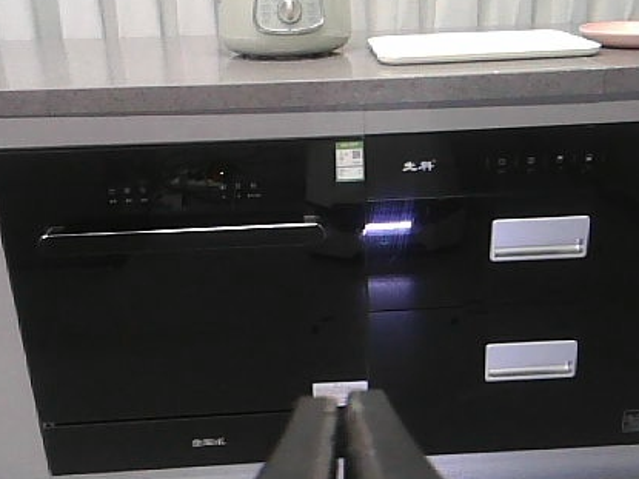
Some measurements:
Find the depth of the surface at (381, 8). Use metres. Use a full sentence. The surface at (381, 8) is at a depth of 1.76 meters.
Camera-to-surface at (210, 316) range? Use metres. Use a full sentence. The camera depth at the surface at (210, 316) is 1.31 meters.
Say the depth of the surface at (170, 257). Use metres. Use a full sentence. The camera depth at the surface at (170, 257) is 1.26 meters.
Could you check if the surface at (541, 236) is closer to the camera than 0.7 meters? Answer yes or no. No
Can you estimate how far the surface at (359, 174) is from the surface at (180, 293)? Use metres. Use a full sentence. Measured in 3D, the distance from the surface at (180, 293) to the surface at (359, 174) is 0.36 meters.
